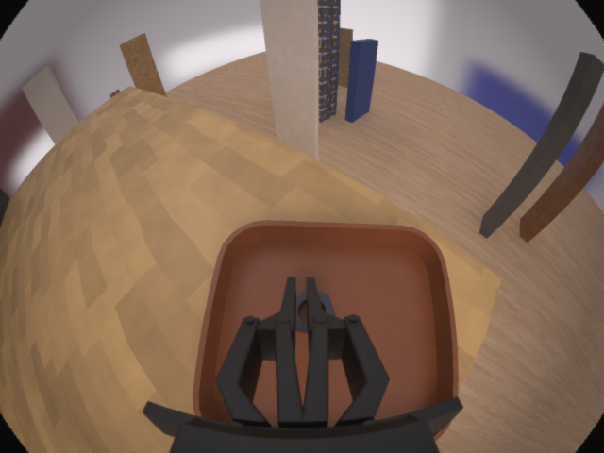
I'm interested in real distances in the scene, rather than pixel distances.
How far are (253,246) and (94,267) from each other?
275 mm

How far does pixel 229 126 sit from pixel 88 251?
362 mm

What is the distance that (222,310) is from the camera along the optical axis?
201mm

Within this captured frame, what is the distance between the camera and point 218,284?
0.195 metres

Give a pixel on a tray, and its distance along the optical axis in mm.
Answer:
[357, 282], 218 mm

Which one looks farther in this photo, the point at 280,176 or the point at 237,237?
the point at 280,176

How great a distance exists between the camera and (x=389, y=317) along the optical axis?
19.6 cm

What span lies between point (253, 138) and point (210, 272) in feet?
0.827

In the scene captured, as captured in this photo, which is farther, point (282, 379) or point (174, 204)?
point (174, 204)

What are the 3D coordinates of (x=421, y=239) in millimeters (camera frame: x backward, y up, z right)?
(-213, -14, 128)

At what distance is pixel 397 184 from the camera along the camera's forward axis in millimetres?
1479

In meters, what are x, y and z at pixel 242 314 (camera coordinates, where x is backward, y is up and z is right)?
(-0.204, -0.089, -0.060)

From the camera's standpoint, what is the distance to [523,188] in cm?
78.8

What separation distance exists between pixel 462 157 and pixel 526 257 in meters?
1.115

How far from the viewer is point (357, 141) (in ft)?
5.809

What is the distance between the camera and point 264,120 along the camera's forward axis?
2.023 metres

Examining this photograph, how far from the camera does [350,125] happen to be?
6.302 feet

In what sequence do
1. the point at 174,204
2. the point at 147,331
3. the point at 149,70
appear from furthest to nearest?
the point at 149,70, the point at 174,204, the point at 147,331
